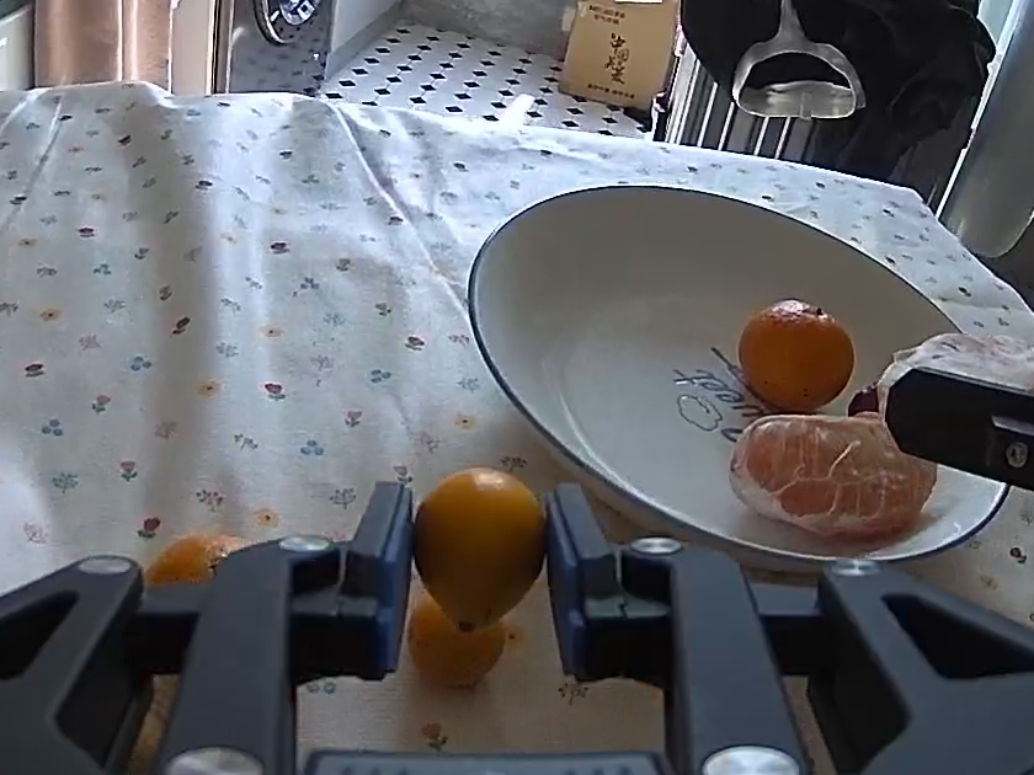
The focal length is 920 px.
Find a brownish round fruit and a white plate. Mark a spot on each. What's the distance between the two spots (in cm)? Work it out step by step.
Brownish round fruit: at (798, 358), depth ≈ 31.8 cm
White plate: at (606, 303), depth ≈ 35.7 cm
Offset across the image ≈ 6.9 cm
Depth offset = 35.7 - 31.8 = 3.9 cm
Distance = √(offset across the image² + depth offset²) = √(6.9² + 3.9²) = 7.9 cm
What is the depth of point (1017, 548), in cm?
29.3
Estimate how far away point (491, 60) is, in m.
2.661
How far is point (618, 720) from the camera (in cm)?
21.9
